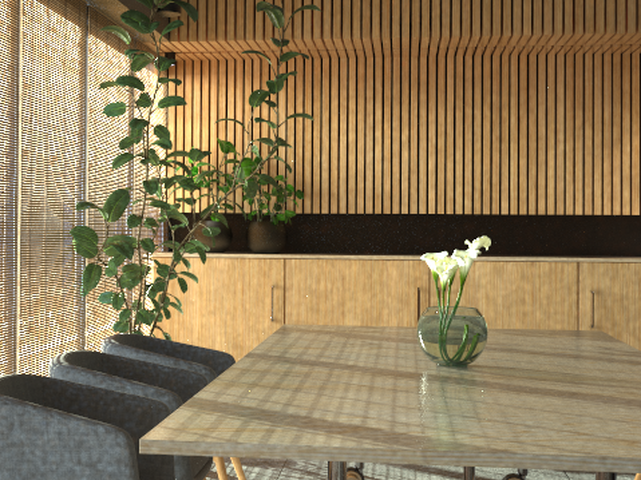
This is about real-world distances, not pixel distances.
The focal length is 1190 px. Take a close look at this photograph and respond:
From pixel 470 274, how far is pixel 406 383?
5839mm

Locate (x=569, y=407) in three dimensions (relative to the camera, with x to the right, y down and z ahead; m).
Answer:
(0.80, 0.54, 3.95)

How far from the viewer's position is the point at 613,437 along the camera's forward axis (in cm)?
338

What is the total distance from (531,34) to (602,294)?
7.38 feet

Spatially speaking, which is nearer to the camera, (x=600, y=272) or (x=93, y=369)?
(x=93, y=369)

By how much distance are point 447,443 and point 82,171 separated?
17.5 ft

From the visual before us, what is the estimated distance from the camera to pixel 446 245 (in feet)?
36.2

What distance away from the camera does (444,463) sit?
3123 mm

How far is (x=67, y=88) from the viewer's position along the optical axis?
7.70 metres

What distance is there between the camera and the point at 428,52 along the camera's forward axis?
429 inches

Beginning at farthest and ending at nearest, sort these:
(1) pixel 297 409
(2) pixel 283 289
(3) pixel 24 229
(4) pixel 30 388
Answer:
1. (2) pixel 283 289
2. (3) pixel 24 229
3. (4) pixel 30 388
4. (1) pixel 297 409

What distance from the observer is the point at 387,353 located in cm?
551

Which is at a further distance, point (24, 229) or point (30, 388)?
point (24, 229)

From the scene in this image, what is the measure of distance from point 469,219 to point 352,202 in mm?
1081

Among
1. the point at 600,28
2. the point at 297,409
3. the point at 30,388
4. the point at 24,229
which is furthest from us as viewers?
the point at 600,28

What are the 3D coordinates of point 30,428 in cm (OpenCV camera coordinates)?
(-98, 64, 396)

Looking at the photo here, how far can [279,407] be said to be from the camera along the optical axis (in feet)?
12.5

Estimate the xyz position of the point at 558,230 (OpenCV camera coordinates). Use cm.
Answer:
(214, -9, 1097)

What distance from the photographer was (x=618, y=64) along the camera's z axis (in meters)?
10.7

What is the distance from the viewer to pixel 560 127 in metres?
10.8

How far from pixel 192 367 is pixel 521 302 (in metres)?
5.05

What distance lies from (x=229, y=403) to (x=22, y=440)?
2.42 ft

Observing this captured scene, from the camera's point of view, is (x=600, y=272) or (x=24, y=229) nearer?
(x=24, y=229)
